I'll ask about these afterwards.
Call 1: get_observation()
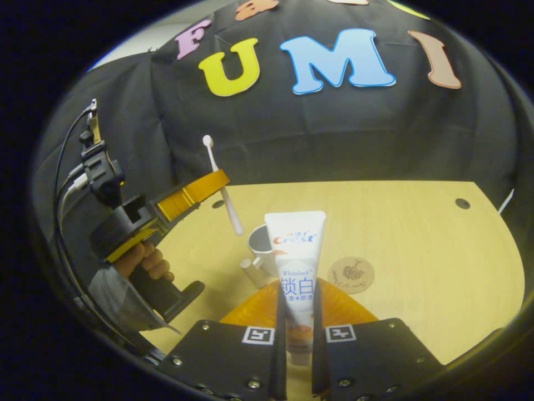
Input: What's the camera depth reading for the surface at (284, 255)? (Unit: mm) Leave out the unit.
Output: 112
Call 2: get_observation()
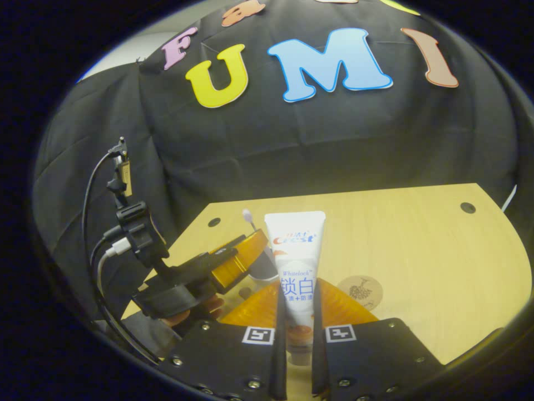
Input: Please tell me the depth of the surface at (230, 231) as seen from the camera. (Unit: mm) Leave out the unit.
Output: 562
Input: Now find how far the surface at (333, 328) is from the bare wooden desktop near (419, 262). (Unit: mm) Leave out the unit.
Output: 310
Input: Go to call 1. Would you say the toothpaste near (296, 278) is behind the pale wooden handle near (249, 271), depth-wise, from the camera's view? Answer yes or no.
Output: No.
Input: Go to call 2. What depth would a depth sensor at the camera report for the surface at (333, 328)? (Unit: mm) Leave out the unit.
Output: 58
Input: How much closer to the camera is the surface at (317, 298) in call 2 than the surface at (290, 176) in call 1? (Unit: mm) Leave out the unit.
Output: 613
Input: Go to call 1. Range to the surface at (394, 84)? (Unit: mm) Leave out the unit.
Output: 319
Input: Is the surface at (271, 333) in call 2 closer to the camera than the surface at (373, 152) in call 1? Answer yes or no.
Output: Yes.
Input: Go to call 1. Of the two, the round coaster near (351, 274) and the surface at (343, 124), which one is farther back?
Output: surface at (343, 124)
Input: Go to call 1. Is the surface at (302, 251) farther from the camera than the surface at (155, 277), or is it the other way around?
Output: surface at (155, 277)
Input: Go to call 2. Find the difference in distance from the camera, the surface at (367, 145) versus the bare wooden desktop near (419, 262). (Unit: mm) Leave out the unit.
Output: 237
